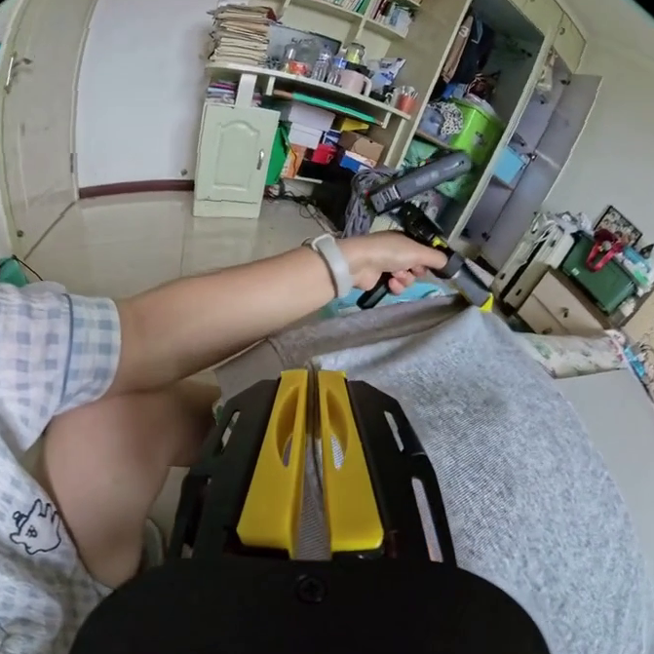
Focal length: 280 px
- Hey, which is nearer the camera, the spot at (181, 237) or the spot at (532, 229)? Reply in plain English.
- The spot at (181, 237), by the look of it.
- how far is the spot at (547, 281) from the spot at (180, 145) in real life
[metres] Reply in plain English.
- Somewhere around 2.56 m.
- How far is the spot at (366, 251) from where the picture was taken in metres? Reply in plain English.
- Maybe 0.28 m.
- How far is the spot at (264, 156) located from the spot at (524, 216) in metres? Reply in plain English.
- ~2.07 m
